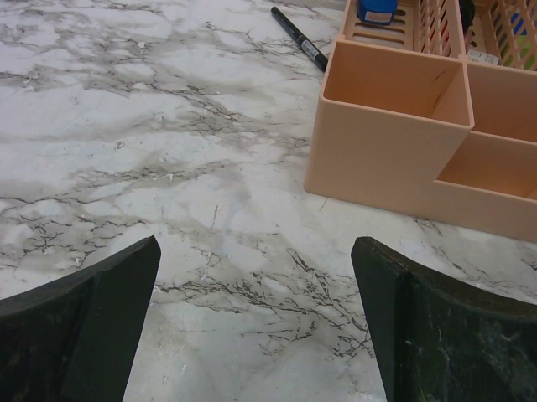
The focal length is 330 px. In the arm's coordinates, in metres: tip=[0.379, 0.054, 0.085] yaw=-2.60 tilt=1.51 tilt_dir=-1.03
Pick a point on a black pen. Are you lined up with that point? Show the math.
Black pen: pixel (314, 54)
Spot straight below the gripper: (255, 299)
Gap right in the picture ≈ 0.059 m
Gap up in the picture ≈ 0.254 m
Picture right, in the arm's axes = (cos(yaw), sin(yaw)) = (cos(-2.60), sin(-2.60)) = (-0.857, -0.516)
Picture up, in the arm's axes = (-sin(yaw), cos(yaw)) = (0.516, -0.857)
Move = gap right × picture right + gap up × picture up = 0.059 × (-0.857, -0.516) + 0.254 × (0.516, -0.857) = (0.081, -0.248) m
Goal = tip + move = (0.379, 0.054) + (0.081, -0.248) = (0.460, -0.194) m
Distance to move = √(0.081² + (-0.248)²) = 0.261 m
Lined up (within 0.02 m)? 0.261 ≥ 0.02, so no
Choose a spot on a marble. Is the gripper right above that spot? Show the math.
Marble: pixel (157, 116)
Spot straight below the gripper: (255, 299)
Gap right in the picture ≈ -0.089 m
Gap up in the picture ≈ 0.166 m
Picture right, in the arm's axes = (cos(yaw), sin(yaw)) = (cos(-2.60), sin(-2.60)) = (-0.857, -0.516)
Picture up, in the arm's axes = (-sin(yaw), cos(yaw)) = (0.516, -0.857)
Move = gap right × picture right + gap up × picture up = -0.089 × (-0.857, -0.516) + 0.166 × (0.516, -0.857) = (0.162, -0.096) m
Goal = tip + move = (0.379, 0.054) + (0.162, -0.096) = (0.541, -0.042) m
Distance to move = √(0.162² + (-0.096)²) = 0.188 m
Lined up (within 0.02 m)? 0.188 ≥ 0.02, so no
